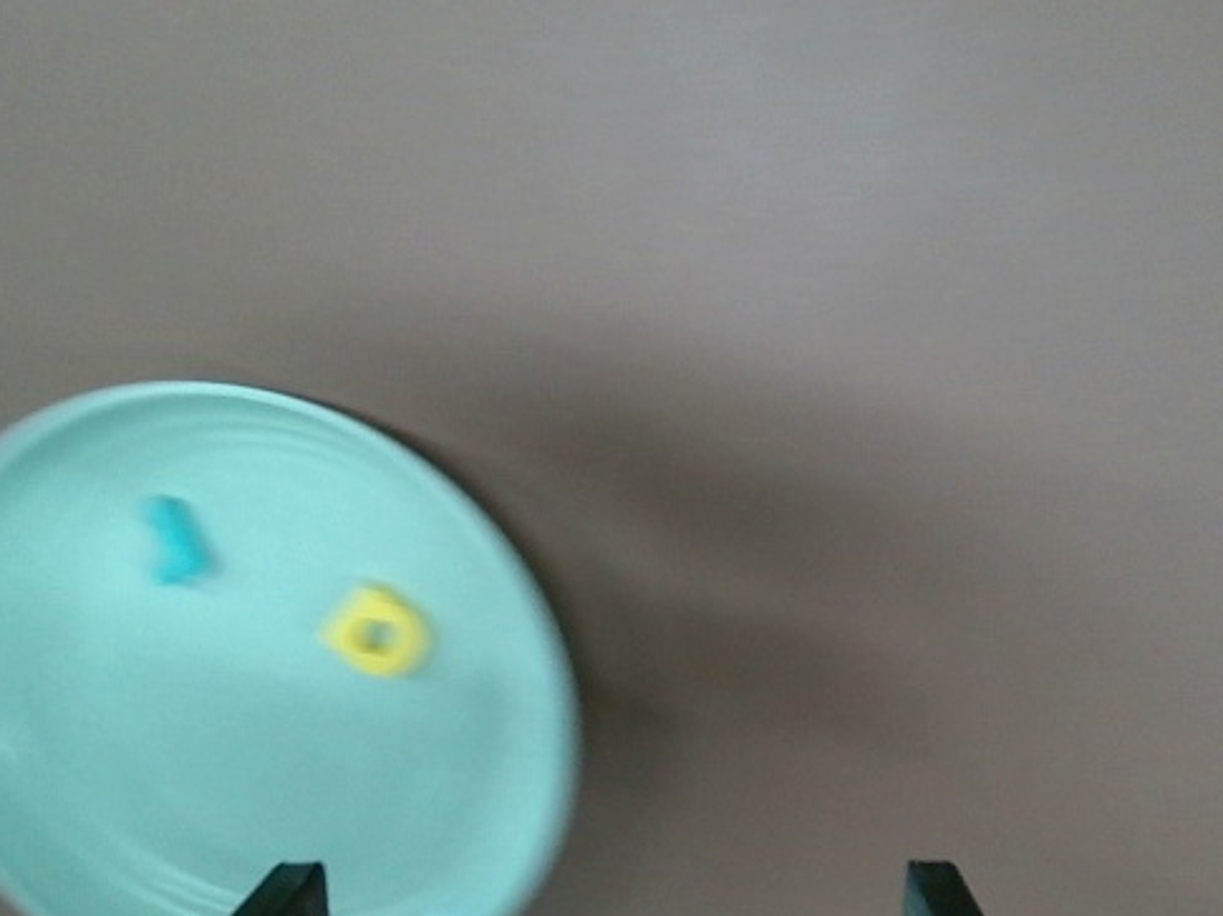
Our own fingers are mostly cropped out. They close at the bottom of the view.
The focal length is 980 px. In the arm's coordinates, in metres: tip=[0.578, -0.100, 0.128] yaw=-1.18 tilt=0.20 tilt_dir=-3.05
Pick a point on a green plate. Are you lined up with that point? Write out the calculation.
Green plate: at (97, 728)
Going straight down, the gripper lands at: (673, 596)
Offset right in the image ≈ -0.186 m
Offset up in the image ≈ -0.044 m
Image right, in the arm's axes = (cos(yaw), sin(yaw)) = (cos(-1.18), sin(-1.18)) = (0.381, -0.925)
Image up, in the arm's axes = (-sin(yaw), cos(yaw)) = (0.925, 0.381)
Move = offset right × image right + offset up × image up = -0.186 × (0.381, -0.925) + (-0.044) × (0.925, 0.381) = (-0.112, 0.155) m
Target = tip + move = (0.578, -0.100) + (-0.112, 0.155) = (0.466, 0.055) m
Length of the move = √((-0.112)² + 0.155²) = 0.191 m
Lined up (within 0.02 m)? 0.191 ≥ 0.02, so no
